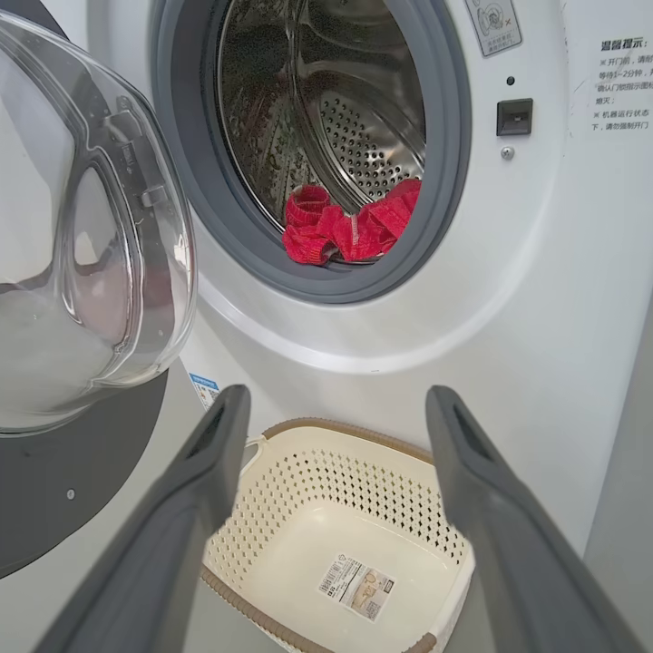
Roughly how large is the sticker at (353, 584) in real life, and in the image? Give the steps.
Physical span ≈ 7.4 cm
Edges: (328, 570), (385, 601)
Span in the image = √((385 − 328)² + (601 − 570)²) = 65 px
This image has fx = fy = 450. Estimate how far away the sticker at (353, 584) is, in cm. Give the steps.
Distance from the camera = focal length × physical span ÷ span in the image = 450 × 7.4 ÷ 65 = 51.2 cm
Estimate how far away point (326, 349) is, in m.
0.528
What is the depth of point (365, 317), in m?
0.473
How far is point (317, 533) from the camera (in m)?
0.585
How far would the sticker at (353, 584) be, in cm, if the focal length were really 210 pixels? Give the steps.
Distance from the camera = focal length × physical span ÷ span in the image = 210 × 7.4 ÷ 65 = 23.9 cm
